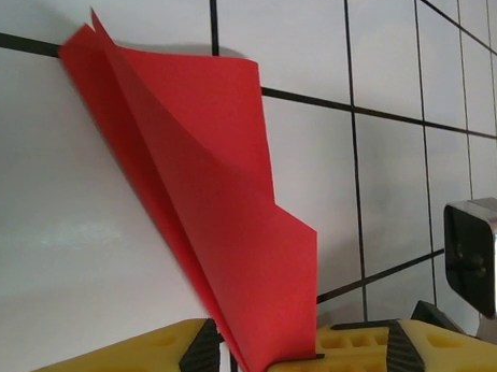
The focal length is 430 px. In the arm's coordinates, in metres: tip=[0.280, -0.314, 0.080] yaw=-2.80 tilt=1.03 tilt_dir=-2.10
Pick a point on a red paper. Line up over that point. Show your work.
Red paper: pixel (178, 117)
Where the gripper would land: (132, 306)
Offset right in the image ≈ 0.012 m
Offset up in the image ≈ 0.065 m
Image right, in the arm's axes = (cos(yaw), sin(yaw)) = (cos(-2.80), sin(-2.80)) = (-0.942, -0.335)
Image up, in the arm's axes = (-sin(yaw), cos(yaw)) = (0.335, -0.942)
Move = offset right × image right + offset up × image up = 0.012 × (-0.942, -0.335) + 0.065 × (0.335, -0.942) = (0.010, -0.065) m
New position = tip + move = (0.280, -0.314) + (0.010, -0.065) = (0.290, -0.379) m
Distance to move = √(0.010² + (-0.065)²) = 0.066 m
Lined up already (within 0.02 m)? 0.066 ≥ 0.02, so no
